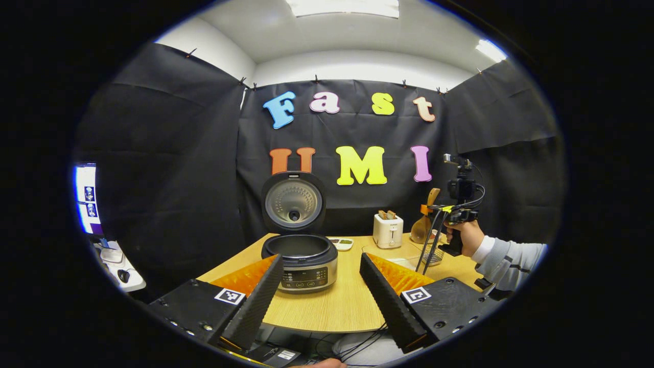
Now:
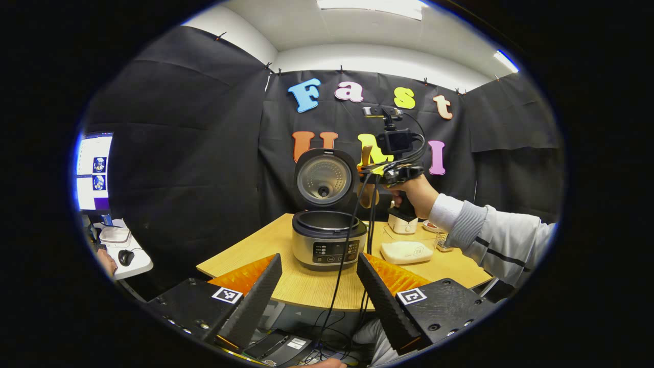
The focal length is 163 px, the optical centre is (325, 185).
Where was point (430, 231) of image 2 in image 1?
[417, 243]
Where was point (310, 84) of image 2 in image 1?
[285, 97]
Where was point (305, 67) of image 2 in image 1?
[280, 79]
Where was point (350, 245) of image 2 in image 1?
[318, 271]
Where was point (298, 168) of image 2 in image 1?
[265, 193]
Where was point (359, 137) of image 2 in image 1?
[338, 150]
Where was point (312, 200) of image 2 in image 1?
[284, 224]
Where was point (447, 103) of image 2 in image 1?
[429, 104]
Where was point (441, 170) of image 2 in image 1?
[427, 177]
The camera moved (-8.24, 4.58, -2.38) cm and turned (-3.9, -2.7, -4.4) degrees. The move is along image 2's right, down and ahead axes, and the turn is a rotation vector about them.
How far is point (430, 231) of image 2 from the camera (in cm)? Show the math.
In image 1: (417, 243)
Lens distortion: too large to triangulate
Estimated depth ≈ 71.1 cm
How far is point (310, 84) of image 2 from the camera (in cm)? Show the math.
In image 1: (285, 97)
Lens distortion: too large to triangulate
Estimated depth ≈ 103.6 cm
